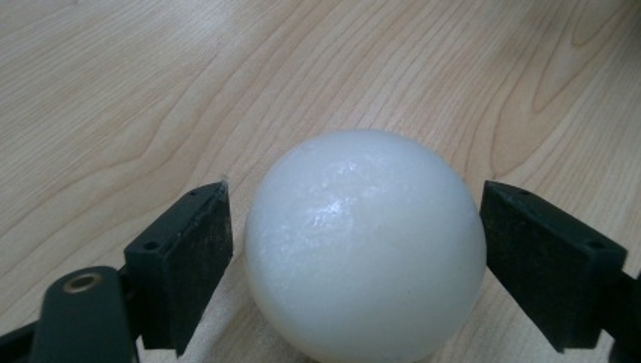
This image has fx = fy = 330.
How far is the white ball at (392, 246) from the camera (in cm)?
8.3
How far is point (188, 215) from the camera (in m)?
0.07
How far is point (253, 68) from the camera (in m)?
0.15
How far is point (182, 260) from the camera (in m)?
0.07
